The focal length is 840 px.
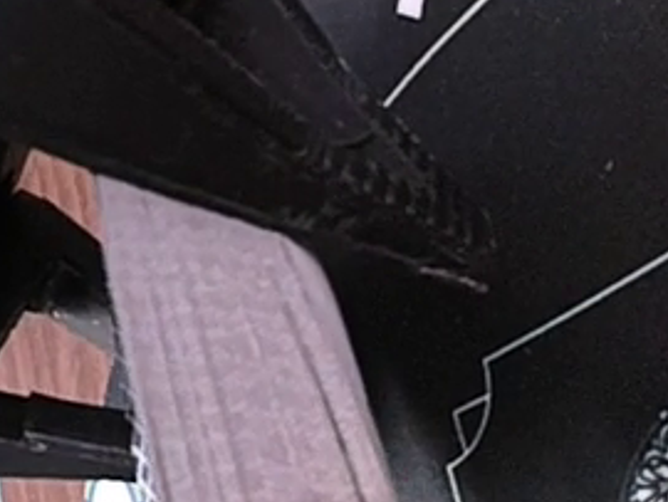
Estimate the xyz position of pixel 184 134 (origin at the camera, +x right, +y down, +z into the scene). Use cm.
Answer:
(-1.6, -1.3, 9.0)

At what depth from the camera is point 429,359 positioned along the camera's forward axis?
0.147 m

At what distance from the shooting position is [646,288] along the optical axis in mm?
116

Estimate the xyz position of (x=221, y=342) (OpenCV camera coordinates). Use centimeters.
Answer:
(-1.1, 0.9, 8.2)

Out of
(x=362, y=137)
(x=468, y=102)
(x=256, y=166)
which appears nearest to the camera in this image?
(x=256, y=166)

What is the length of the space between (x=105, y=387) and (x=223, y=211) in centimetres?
17.2

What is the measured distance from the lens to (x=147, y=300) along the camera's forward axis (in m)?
0.082

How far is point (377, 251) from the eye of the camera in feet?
0.357

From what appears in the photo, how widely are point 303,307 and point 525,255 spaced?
0.053 metres

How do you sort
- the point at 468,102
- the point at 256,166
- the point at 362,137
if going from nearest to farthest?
the point at 256,166 → the point at 362,137 → the point at 468,102

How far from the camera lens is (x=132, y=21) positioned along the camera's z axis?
0.267 feet

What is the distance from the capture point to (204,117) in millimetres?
89

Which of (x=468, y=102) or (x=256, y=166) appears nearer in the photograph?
(x=256, y=166)

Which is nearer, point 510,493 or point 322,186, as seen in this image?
point 322,186

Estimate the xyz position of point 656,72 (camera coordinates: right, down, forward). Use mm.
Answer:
(48, -25, 116)

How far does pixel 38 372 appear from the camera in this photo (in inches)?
11.60

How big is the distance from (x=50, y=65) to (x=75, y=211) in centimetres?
20.8

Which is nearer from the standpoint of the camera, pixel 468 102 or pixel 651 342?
pixel 651 342

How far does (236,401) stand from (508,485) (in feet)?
0.229

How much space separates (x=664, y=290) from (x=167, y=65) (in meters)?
0.075

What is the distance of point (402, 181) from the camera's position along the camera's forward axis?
0.112m

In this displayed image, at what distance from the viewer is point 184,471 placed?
7.0 cm
